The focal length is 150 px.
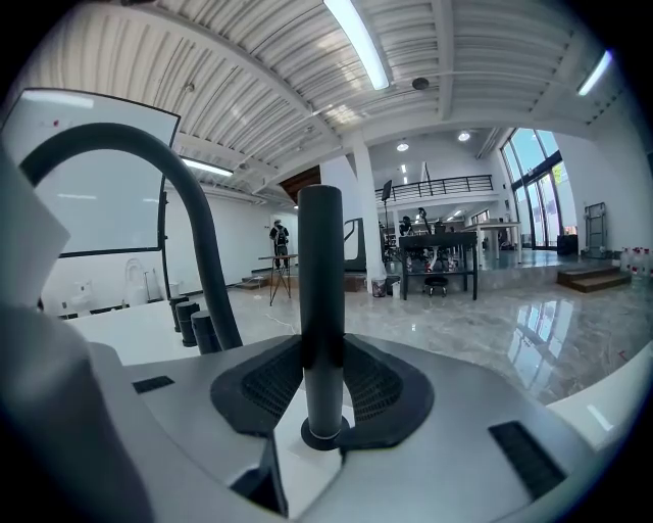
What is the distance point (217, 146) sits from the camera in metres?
2.076

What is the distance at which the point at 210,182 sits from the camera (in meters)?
3.219

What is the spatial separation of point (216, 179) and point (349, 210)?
351.5 centimetres

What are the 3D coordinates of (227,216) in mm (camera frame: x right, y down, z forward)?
(-2783, -1201, 3800)

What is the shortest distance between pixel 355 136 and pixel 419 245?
2.219 m

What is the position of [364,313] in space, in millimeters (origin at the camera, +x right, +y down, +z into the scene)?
(449, 631, 1699)

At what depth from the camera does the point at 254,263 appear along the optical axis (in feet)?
14.917

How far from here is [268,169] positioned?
10.364ft

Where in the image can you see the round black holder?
[324, 436]

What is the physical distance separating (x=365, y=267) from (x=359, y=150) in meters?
2.123

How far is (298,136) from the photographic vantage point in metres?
2.358

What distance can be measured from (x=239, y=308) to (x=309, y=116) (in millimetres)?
3029

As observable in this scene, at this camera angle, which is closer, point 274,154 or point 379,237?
point 379,237

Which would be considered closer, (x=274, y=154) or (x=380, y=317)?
(x=380, y=317)

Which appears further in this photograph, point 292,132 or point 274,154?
point 274,154

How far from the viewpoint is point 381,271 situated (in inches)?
87.86

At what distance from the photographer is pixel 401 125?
1917 mm

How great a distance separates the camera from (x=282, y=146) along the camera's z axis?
2585 millimetres
